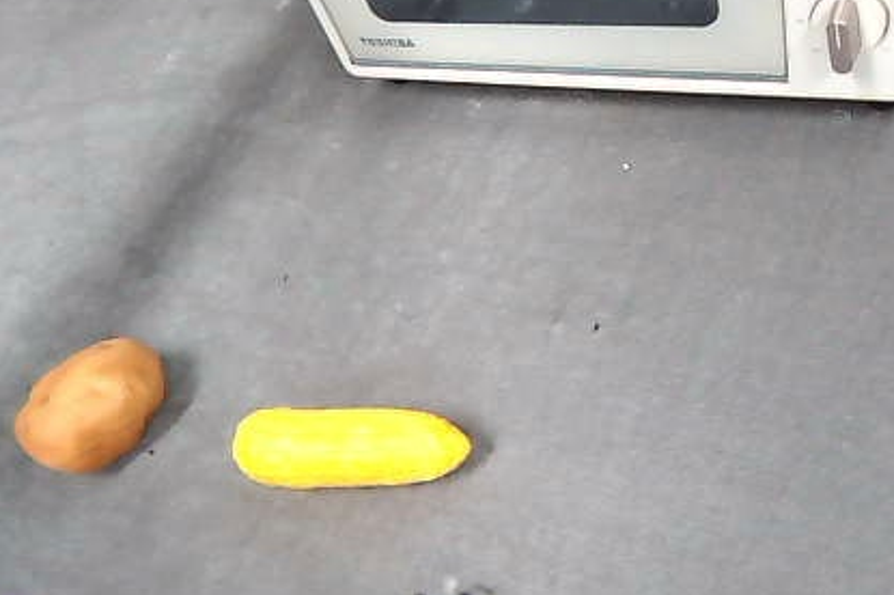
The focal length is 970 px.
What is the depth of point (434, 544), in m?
0.505
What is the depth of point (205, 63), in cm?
77.8
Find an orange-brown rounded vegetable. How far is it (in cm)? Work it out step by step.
Pixel: (87, 412)
Edge pixels: (27, 451), (160, 363)
Size in pixels = √((160 − 27)² + (451 − 363)²) = 159 px
Real size ≈ 9.1 cm
Depth = focal length × real size ÷ size in pixels = 970 × 9.1 ÷ 159 = 55.5 cm
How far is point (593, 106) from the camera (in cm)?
61.8
